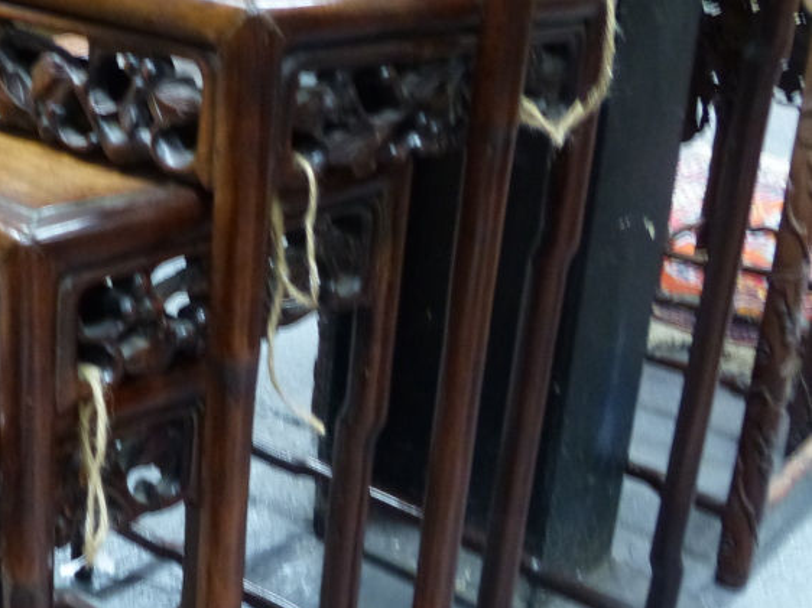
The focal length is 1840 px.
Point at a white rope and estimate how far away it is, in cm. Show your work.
Location: (294, 289)
Opposite edges: (291, 410), (301, 158)
Apparent size = √((301 - 291)² + (410 - 158)²) = 252 px
Real size ≈ 15.6 cm
Distance from the camera = focal length · real size / apparent size = 1840 · 15.6 / 252 = 113.9 cm
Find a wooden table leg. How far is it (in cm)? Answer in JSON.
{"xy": [463, 341], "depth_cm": 121.8}
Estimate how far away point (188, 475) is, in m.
1.152
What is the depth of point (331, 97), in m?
1.087
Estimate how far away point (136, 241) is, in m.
1.047
